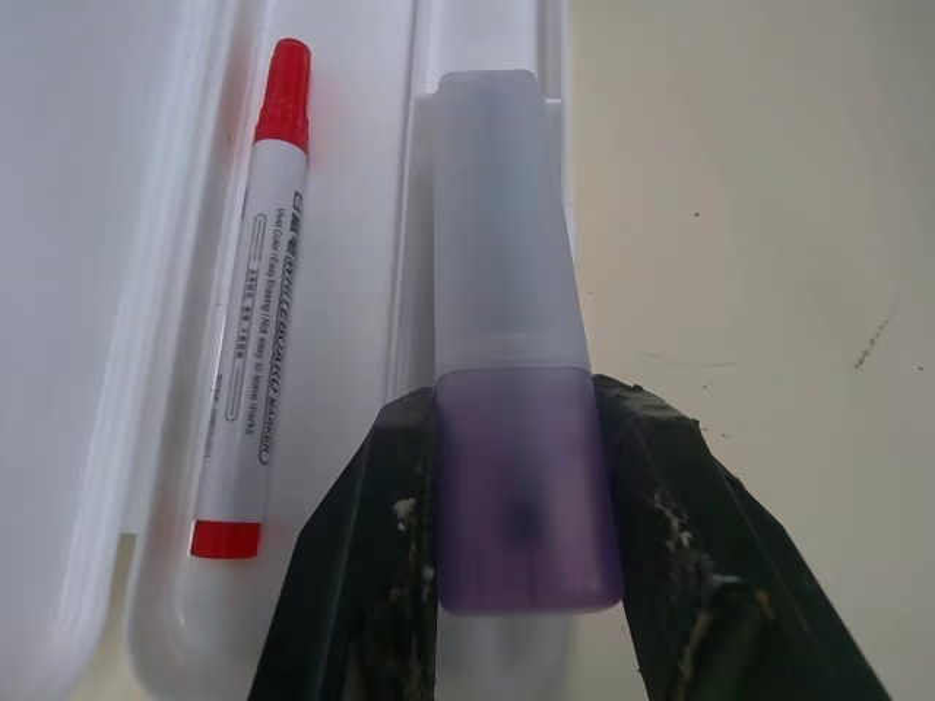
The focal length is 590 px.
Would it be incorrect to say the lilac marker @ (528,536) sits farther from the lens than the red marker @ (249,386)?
Yes.
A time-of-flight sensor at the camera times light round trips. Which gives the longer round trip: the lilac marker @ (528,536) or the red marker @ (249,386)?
The red marker.
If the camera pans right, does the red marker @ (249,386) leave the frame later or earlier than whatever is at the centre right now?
Earlier.
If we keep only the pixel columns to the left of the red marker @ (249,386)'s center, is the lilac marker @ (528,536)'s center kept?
No.
